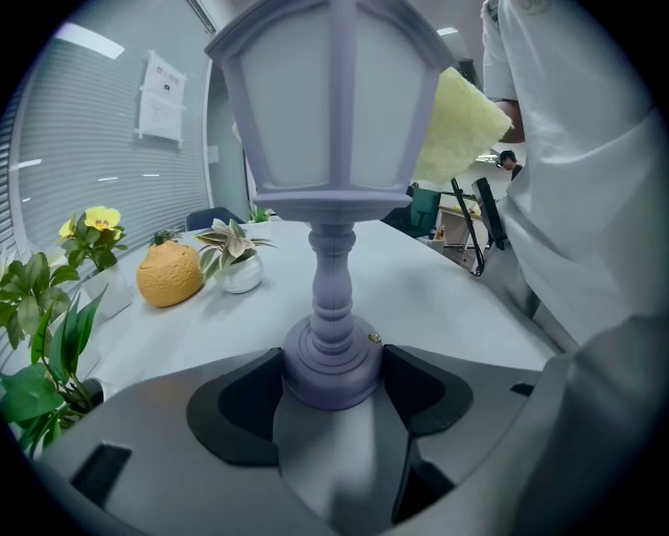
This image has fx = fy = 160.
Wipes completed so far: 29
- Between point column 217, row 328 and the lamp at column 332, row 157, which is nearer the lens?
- The lamp at column 332, row 157
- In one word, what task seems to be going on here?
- Grasping
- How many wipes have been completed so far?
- So far, 29 wipes have been completed.
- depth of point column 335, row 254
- 60 millimeters
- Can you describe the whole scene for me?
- A purple lantern-style lamp stands upright between the black jaws of a gripper, in front of a white table. Potted plants and a round orange pot sit on the left, near a glass wall with blinds and a posted paper. On the right, someone in white stands close by with a yellow cloth near their hand, and an office area is visible behind.
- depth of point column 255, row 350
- 113 millimeters
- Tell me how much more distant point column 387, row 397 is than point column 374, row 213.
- 38 millimeters
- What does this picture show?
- It shows a gripper's black jaws around the base of a purple lantern-shaped lamp at a white table in an office, with potted plants to the left and a person in white to the right.
